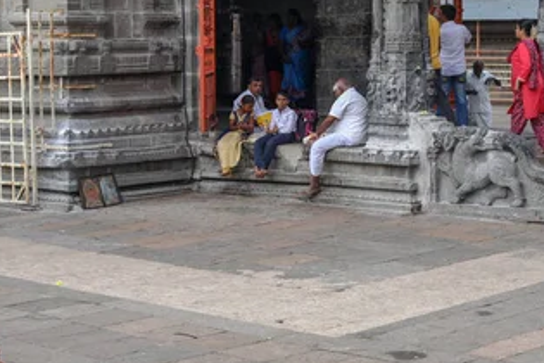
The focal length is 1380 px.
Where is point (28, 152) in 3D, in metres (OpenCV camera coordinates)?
(-2.66, -0.31, 15.28)

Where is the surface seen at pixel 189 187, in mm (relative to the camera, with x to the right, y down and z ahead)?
(-977, 70, 16375)

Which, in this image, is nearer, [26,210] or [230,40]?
[26,210]

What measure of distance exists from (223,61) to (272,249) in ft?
29.4

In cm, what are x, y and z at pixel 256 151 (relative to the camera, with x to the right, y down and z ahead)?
(-17, -34, 1548)

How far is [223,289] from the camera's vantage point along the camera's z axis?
10714 mm

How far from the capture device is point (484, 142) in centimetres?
1349

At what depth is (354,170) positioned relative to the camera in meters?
14.6

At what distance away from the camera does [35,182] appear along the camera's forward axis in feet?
49.5

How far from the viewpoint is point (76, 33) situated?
50.6 ft

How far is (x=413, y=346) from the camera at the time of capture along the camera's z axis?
28.8 feet

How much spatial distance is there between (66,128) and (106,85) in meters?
0.73

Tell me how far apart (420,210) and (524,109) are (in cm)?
171

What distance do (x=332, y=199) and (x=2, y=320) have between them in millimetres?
5595

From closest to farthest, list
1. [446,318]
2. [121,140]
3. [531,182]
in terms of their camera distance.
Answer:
[446,318], [531,182], [121,140]

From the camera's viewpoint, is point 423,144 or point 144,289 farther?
point 423,144

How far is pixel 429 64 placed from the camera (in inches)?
627

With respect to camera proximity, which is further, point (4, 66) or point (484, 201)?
point (4, 66)

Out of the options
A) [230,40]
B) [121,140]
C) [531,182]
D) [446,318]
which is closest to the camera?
[446,318]

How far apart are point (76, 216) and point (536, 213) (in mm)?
4901

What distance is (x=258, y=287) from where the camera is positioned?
10.7 meters

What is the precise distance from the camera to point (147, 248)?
41.9 feet

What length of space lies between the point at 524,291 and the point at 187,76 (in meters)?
7.01
